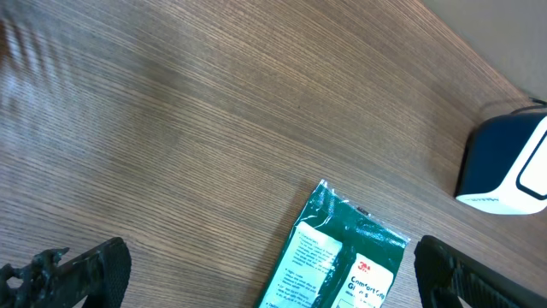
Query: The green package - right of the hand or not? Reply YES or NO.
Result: YES
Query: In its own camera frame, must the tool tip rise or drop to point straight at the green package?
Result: down
